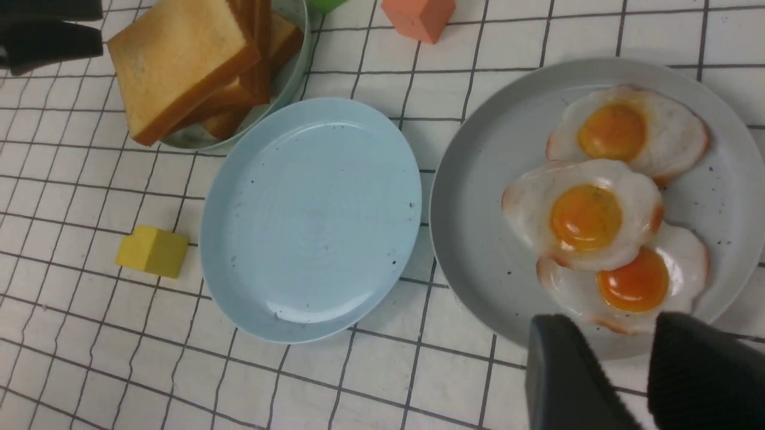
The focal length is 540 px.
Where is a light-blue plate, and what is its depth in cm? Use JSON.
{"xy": [314, 202], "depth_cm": 41.4}
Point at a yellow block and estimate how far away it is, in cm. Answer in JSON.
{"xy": [152, 249], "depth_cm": 42.8}
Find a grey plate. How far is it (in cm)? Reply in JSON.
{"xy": [715, 205], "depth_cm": 30.2}
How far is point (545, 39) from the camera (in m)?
0.376
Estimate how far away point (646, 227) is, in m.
0.293
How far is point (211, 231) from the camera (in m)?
0.436
